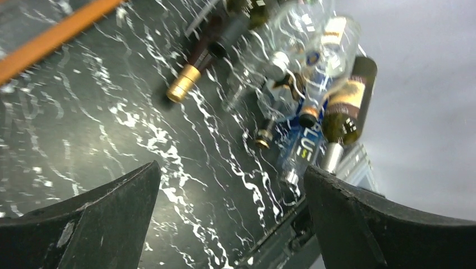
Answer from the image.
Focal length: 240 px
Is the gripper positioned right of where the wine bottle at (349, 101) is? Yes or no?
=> No
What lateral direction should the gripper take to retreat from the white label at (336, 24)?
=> Left
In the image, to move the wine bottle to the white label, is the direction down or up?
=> Up
